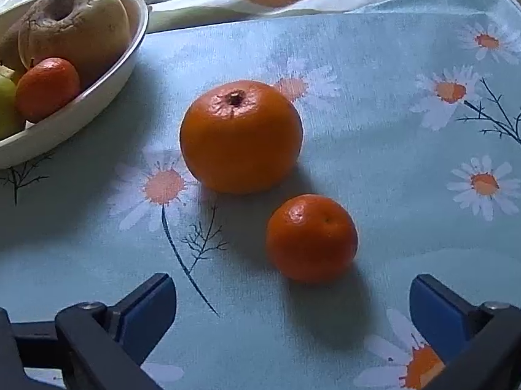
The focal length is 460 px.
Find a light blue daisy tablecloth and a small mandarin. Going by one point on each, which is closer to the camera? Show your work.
Light blue daisy tablecloth: pixel (407, 140), depth ≈ 24.2 cm
Small mandarin: pixel (311, 238), depth ≈ 17.4 cm
Compare the depths: 17.4 < 24.2
Closer to the camera: small mandarin
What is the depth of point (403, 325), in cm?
17.4
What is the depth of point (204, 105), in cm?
20.9
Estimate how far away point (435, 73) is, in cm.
28.0
